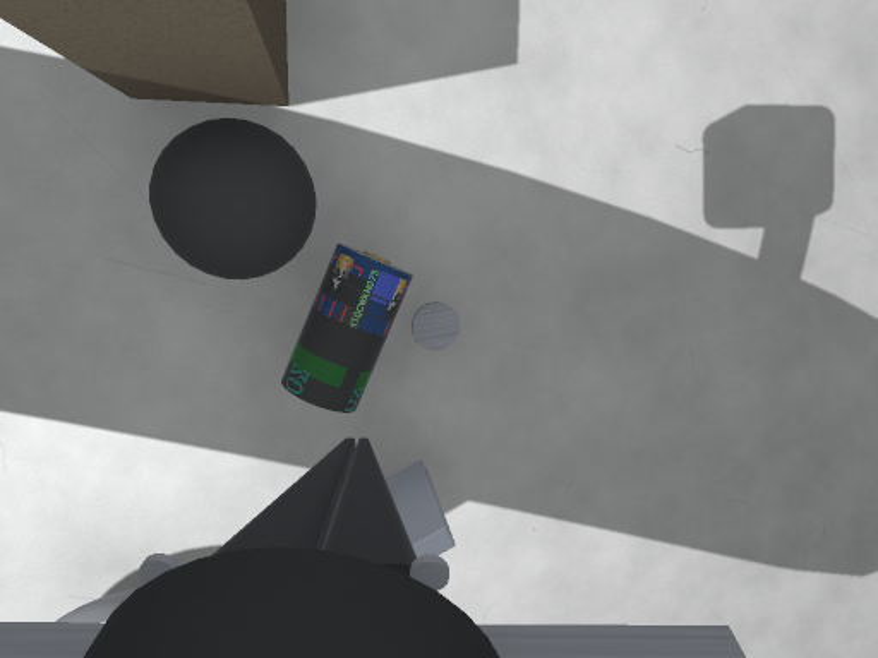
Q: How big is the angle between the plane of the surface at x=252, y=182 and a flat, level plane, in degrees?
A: 23 deg
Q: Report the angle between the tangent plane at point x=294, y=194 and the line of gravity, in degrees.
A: 38 deg
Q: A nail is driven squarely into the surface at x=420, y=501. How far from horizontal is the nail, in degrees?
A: 0 deg
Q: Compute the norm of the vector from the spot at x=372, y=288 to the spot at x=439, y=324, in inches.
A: 1.9 in
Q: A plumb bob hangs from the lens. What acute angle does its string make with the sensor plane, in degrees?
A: 76 deg
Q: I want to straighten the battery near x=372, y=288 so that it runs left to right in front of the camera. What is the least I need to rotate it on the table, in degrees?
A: 66 deg
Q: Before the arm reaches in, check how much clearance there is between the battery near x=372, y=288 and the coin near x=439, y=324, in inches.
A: 0.5 in
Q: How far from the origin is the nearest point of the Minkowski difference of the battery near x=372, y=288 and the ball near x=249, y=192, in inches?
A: 0.5 in
